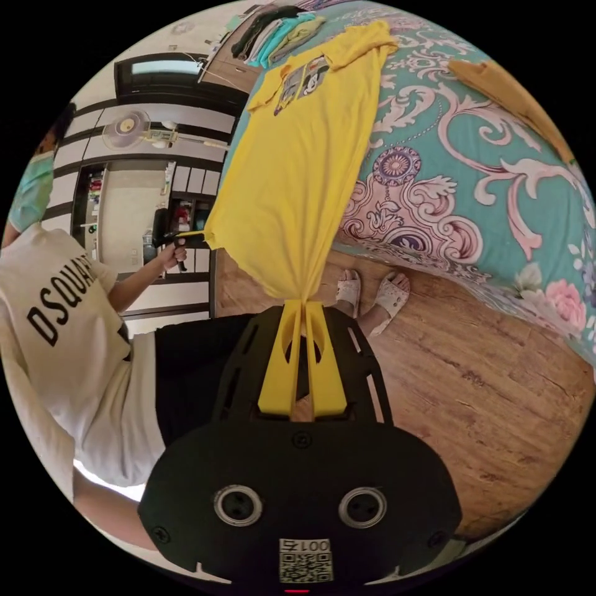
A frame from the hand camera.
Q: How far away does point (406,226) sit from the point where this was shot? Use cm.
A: 15.3
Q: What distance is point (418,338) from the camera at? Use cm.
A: 66.4
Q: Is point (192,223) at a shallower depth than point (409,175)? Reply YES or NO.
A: NO.
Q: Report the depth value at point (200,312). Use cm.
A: 292.0
